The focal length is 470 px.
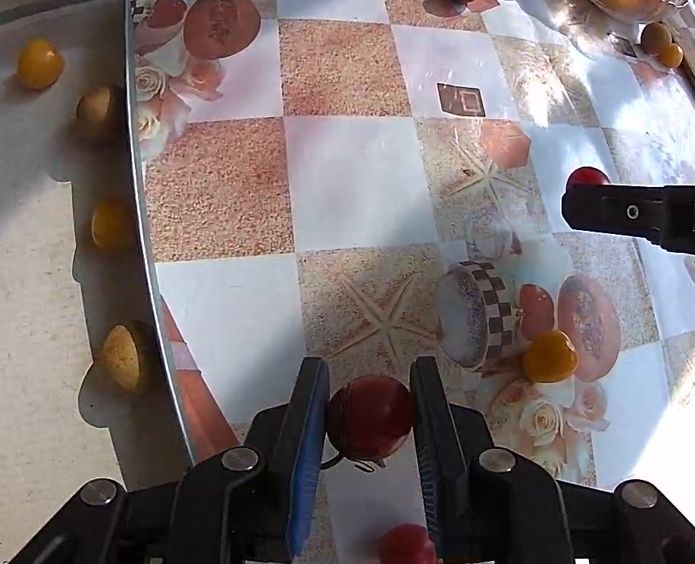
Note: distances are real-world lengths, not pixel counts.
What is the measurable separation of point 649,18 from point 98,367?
0.42m

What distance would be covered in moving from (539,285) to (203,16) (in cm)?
22.5

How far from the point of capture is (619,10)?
0.27m

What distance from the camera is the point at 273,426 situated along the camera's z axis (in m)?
0.10

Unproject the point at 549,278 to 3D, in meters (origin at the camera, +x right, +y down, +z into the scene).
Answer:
(0.098, -0.001, 0.213)

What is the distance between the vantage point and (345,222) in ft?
0.66

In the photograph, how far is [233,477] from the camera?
7.4cm

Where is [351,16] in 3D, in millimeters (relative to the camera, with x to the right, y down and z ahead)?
(1, -149, 233)

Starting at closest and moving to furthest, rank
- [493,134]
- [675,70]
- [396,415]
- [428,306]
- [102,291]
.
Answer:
1. [396,415]
2. [102,291]
3. [428,306]
4. [493,134]
5. [675,70]

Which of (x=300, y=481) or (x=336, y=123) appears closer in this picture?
(x=300, y=481)

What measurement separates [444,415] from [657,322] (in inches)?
7.88

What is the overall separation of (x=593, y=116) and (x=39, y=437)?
337mm

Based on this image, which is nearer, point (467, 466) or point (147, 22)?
point (467, 466)

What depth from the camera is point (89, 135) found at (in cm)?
17.0

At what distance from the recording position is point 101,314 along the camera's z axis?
16.8 cm

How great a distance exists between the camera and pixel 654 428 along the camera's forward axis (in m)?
0.20

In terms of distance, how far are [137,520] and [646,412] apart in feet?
0.79

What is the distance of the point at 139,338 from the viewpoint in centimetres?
15.0

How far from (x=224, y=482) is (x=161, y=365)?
9.4 cm

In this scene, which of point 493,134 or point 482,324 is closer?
point 482,324

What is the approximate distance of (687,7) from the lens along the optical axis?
31.9 cm

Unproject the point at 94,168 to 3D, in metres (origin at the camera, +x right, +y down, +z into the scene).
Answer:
(-0.113, -0.048, 0.181)

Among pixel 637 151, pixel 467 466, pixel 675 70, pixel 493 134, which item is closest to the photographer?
pixel 467 466
